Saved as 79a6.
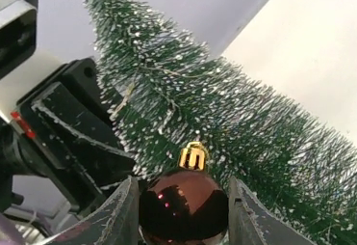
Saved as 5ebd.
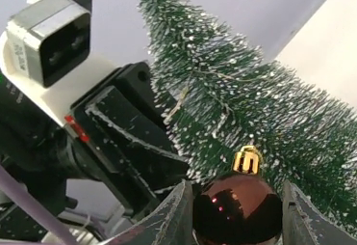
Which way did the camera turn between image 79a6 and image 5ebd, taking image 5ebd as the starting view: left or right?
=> right
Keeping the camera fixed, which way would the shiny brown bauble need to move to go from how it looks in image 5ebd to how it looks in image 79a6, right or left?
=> left
